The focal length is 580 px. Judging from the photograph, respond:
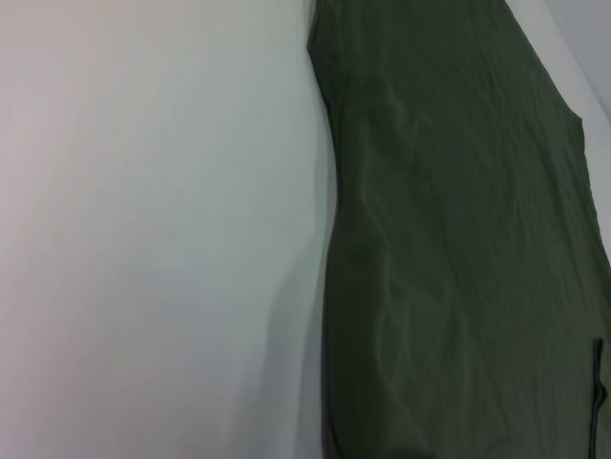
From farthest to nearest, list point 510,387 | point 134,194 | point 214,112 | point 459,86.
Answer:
1. point 459,86
2. point 510,387
3. point 214,112
4. point 134,194

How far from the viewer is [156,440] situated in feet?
0.503

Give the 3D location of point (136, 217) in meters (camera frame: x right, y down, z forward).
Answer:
(-0.047, -0.005, 0.171)

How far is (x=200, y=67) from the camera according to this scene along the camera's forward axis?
21.5cm

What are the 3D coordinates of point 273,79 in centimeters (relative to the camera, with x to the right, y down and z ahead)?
(-1.1, -6.6, 25.0)

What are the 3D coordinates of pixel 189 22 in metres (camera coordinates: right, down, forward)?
(-0.041, -0.078, 0.218)

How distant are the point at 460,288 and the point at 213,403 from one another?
0.194m

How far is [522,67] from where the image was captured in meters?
0.635

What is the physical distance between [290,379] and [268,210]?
0.205ft

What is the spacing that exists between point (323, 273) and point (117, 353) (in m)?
0.102

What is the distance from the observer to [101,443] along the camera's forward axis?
5.56 inches

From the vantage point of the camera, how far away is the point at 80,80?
6.72 inches

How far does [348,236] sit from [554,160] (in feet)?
1.423

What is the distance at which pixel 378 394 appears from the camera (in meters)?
0.229

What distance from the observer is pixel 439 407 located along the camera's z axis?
266mm

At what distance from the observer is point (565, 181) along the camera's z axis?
0.614 metres

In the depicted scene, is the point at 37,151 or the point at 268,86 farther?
the point at 268,86

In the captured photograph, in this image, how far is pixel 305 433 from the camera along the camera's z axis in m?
0.198

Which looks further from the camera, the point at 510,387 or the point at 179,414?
the point at 510,387

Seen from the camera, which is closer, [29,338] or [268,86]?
[29,338]

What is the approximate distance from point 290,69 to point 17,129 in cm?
14.2

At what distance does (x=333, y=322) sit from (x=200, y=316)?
0.228 feet

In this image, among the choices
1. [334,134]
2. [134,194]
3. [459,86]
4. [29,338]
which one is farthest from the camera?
[459,86]
